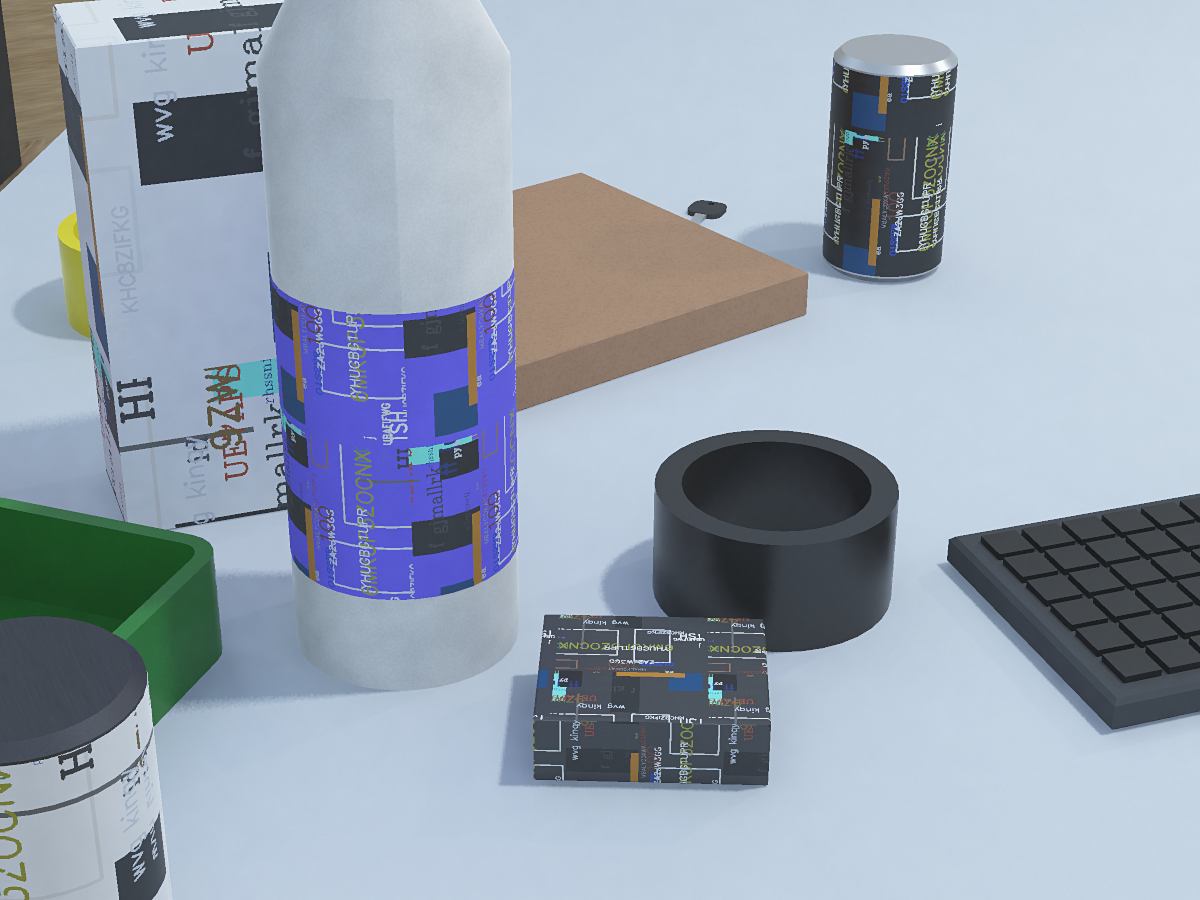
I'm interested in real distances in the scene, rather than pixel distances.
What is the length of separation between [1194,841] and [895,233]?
1.604ft

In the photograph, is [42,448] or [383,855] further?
[42,448]

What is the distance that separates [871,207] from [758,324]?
0.324ft

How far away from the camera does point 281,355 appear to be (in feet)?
2.510

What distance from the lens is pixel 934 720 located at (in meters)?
0.785

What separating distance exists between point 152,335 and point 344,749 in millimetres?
206

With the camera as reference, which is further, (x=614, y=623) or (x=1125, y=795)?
(x=614, y=623)

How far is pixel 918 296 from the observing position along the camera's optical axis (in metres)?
1.140

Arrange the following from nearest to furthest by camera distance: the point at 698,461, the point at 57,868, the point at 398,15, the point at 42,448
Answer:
the point at 57,868, the point at 398,15, the point at 698,461, the point at 42,448

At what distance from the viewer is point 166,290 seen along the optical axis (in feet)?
2.827

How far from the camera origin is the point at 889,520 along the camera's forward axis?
32.59 inches

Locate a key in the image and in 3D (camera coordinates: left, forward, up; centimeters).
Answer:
(706, 210), at (-6.3, 124.5, 14.1)

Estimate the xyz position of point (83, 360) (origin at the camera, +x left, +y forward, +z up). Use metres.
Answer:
(0.259, 1.063, 0.045)

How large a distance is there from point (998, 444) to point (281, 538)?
1.096 feet

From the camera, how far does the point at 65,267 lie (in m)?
1.082

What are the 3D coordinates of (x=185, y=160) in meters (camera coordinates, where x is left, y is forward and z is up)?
(0.165, 0.841, 0.115)

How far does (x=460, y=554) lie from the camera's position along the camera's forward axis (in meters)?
0.782

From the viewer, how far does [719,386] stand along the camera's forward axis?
3.410 feet
